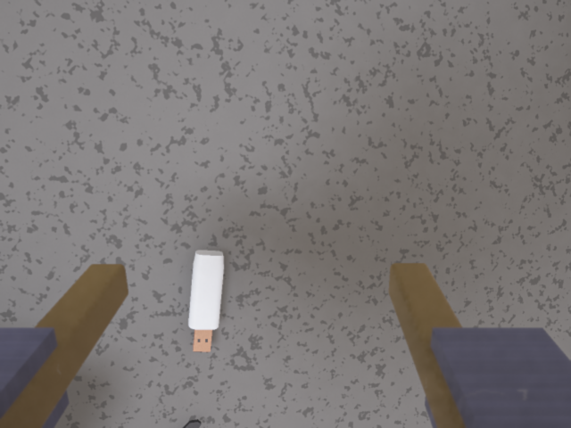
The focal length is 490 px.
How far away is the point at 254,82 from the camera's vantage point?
8.88 inches

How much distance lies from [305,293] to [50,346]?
17.1 centimetres

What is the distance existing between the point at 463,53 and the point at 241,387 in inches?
7.97

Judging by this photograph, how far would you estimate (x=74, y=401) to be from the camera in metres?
0.233

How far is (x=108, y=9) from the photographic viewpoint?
0.682ft

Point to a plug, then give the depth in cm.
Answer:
(205, 297), 22.6 cm

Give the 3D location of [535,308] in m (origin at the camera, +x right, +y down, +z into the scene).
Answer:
(0.143, 0.054, 0.279)

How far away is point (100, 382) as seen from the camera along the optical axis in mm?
234

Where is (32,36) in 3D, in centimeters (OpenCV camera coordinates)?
(-10.5, -7.4, 20.4)

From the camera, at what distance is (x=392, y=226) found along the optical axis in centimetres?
25.2

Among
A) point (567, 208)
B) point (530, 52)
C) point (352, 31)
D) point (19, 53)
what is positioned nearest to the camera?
point (19, 53)

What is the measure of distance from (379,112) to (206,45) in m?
0.088

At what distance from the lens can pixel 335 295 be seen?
0.252 metres

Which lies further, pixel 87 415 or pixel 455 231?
pixel 455 231

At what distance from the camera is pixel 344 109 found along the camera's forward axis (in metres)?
0.236

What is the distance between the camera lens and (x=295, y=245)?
0.243 m

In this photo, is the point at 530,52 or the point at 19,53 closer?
the point at 19,53

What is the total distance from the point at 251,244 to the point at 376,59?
0.108 m
